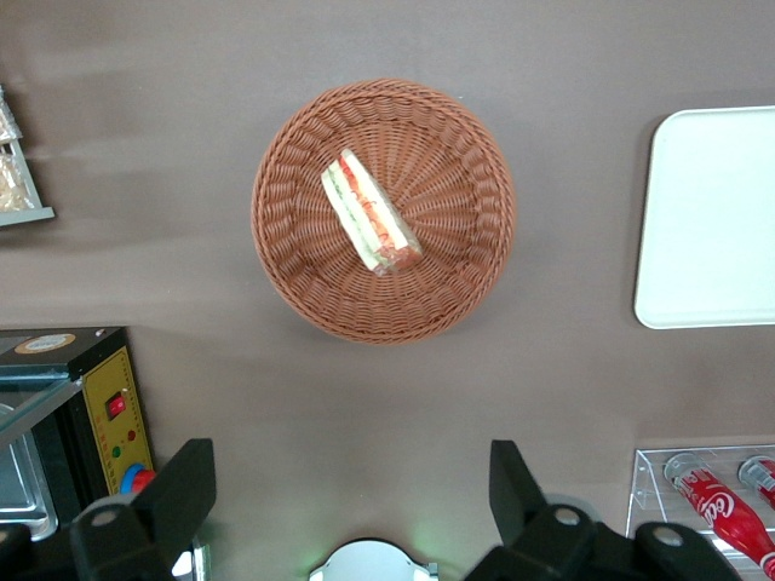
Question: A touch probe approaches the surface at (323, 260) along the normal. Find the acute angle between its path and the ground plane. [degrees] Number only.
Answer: 89

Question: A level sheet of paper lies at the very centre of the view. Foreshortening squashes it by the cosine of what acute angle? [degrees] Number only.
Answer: 16

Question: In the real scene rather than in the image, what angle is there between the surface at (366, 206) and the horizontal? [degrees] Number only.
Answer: 42

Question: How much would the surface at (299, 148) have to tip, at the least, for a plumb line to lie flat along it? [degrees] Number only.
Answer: 29

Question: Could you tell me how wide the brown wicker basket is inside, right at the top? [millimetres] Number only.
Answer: 274

